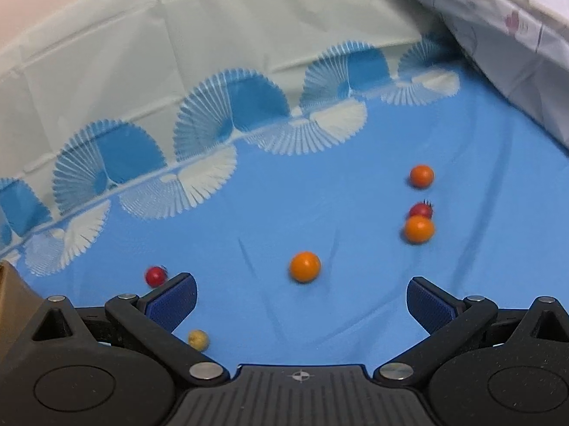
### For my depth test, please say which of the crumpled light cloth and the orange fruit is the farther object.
the crumpled light cloth

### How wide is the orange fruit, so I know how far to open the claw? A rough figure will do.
4 centimetres

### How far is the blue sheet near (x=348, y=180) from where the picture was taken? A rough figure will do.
53 centimetres

